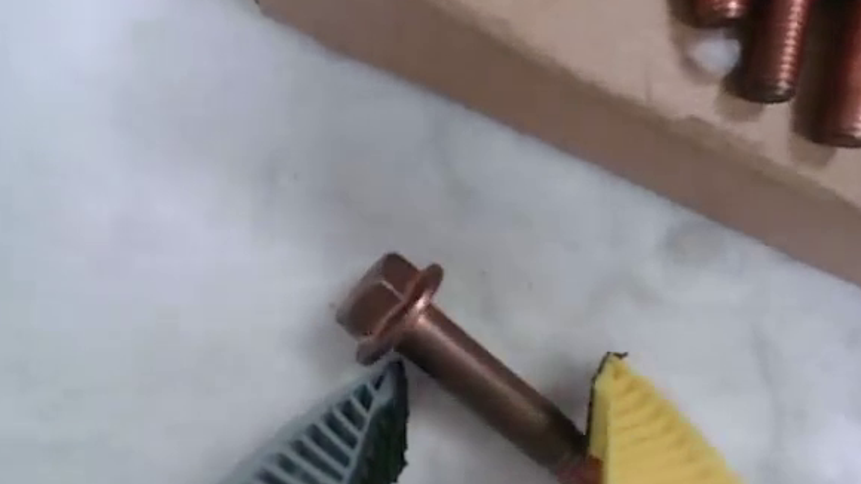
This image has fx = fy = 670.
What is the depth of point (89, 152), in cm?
12.0
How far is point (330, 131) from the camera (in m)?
0.132
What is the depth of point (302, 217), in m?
0.129
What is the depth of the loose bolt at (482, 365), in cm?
13.1
